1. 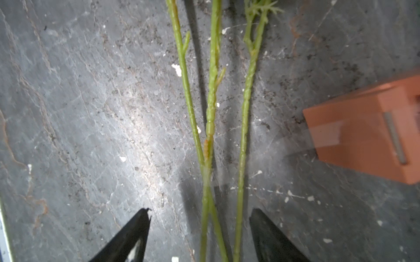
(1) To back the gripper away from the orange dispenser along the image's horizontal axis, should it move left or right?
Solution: left
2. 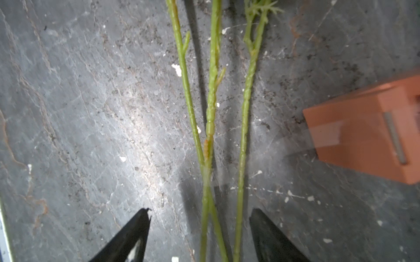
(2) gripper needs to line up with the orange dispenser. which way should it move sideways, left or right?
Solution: right
